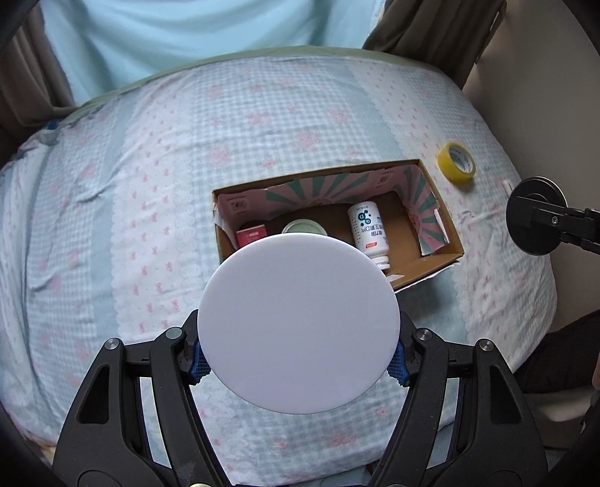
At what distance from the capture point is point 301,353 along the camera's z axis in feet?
0.219

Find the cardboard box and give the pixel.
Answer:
(431,262)

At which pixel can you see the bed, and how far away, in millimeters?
(131, 187), 357 millimeters

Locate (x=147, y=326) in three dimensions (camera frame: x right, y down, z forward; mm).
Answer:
(-241, 154, 282)

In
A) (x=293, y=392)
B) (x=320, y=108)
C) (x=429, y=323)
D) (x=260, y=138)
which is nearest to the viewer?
(x=293, y=392)

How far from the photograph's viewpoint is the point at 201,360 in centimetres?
6.8

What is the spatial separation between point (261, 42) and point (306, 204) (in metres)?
0.787

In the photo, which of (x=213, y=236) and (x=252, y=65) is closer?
(x=213, y=236)

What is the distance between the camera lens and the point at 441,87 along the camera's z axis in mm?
569

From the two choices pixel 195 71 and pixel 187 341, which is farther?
pixel 195 71

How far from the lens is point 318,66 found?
52.0 centimetres

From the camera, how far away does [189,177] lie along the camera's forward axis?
0.376 meters

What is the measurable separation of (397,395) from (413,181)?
360 mm

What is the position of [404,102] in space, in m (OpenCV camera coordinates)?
(0.279, -0.343, 0.508)

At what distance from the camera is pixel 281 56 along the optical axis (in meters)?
0.523

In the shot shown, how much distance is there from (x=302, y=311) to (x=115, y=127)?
0.646 m

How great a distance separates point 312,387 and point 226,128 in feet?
1.527

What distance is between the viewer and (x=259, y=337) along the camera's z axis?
0.220 ft

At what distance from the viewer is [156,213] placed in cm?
34.7
